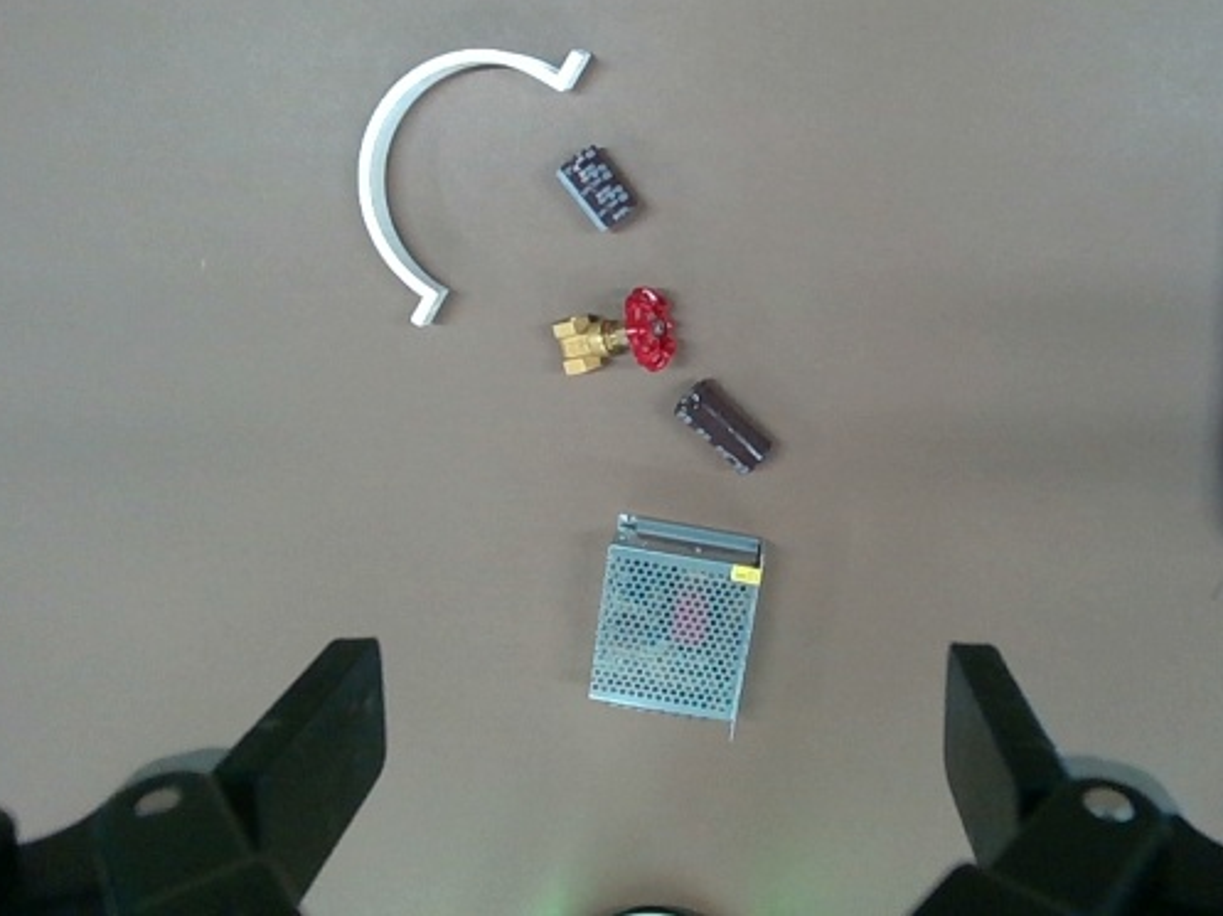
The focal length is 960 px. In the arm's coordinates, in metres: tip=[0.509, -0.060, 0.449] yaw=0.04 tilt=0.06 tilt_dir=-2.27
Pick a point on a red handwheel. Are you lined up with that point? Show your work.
Red handwheel: pixel (648, 311)
Spot straight below the gripper: (739, 336)
Offset right in the picture: about -0.052 m
Offset up in the picture: about 0.021 m
Picture right, in the arm's axes = (cos(yaw), sin(yaw)) = (cos(0.04), sin(0.04)) = (0.999, 0.040)
Picture up, in the arm's axes = (-sin(yaw), cos(yaw)) = (-0.040, 0.999)
Move = offset right * picture right + offset up * picture up = -0.052 * (0.999, 0.040) + 0.021 * (-0.040, 0.999) = (-0.053, 0.019) m
Target = tip + move = (0.509, -0.060) + (-0.053, 0.019) = (0.456, -0.041) m
Length of the move = sqrt((-0.053)^2 + 0.019^2) = 0.056 m
Lined up (within 0.02 m)? 0.056 >= 0.02, so no
